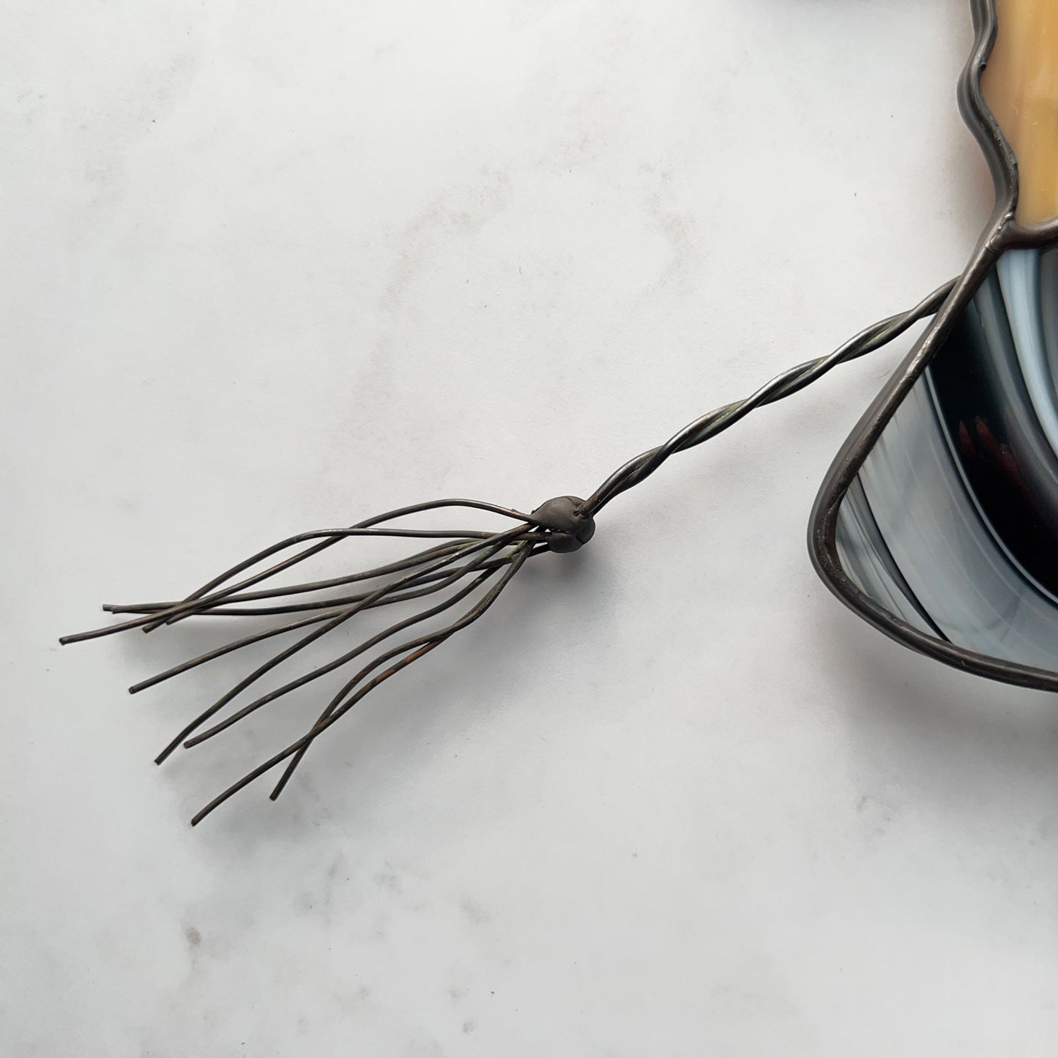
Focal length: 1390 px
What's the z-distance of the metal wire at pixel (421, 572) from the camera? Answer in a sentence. The camera is separated from the metal wire at pixel (421, 572) by 138 millimeters.
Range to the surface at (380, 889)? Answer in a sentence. The z-distance from the camera to the surface at (380, 889) is 142 millimeters.
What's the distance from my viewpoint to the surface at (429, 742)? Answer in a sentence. The distance between the lens and the surface at (429, 742) is 143 millimeters.
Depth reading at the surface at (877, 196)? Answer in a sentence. Looking through the camera, the surface at (877, 196) is about 142 millimeters away.
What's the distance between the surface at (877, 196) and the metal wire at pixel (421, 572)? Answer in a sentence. A string stretched from the surface at (877, 196) to the metal wire at pixel (421, 572) would measure 60 millimeters.
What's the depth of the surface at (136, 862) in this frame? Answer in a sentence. The range from the camera to the surface at (136, 862) is 144 millimeters.
